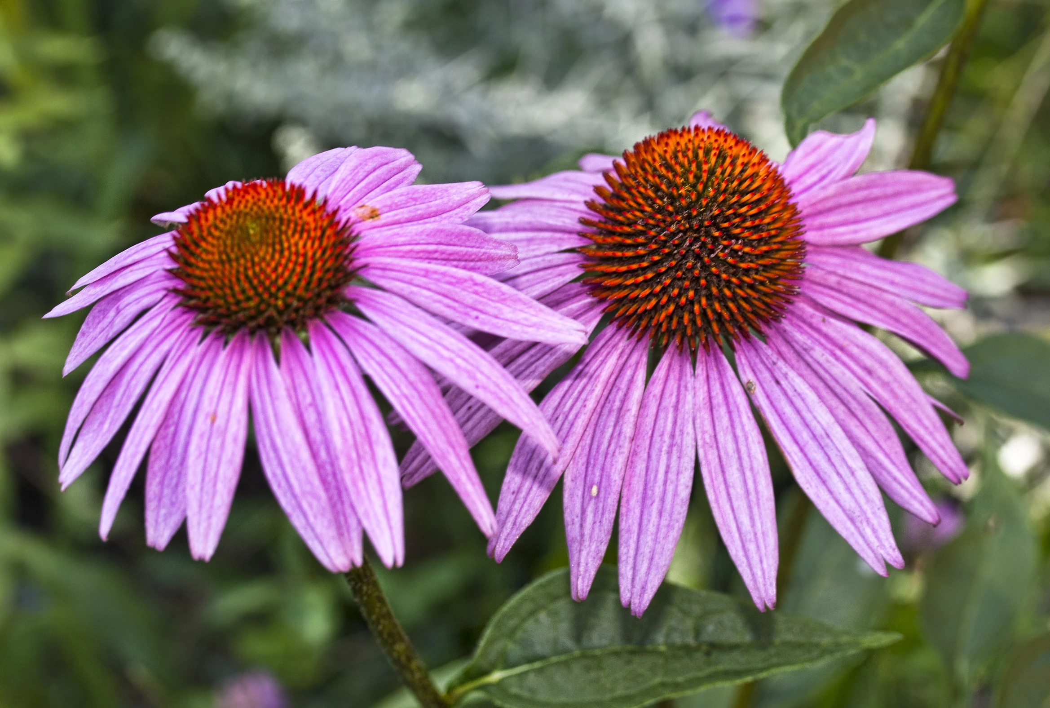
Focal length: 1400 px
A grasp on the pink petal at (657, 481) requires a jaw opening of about 9 millimetres.
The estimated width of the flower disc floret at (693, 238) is 33 millimetres.
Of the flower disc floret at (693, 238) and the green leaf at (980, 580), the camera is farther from the green leaf.
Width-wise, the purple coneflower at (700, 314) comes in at 87 millimetres.
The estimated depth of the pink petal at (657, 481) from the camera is 196 millimetres.
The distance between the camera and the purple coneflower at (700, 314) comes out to 210 millimetres.
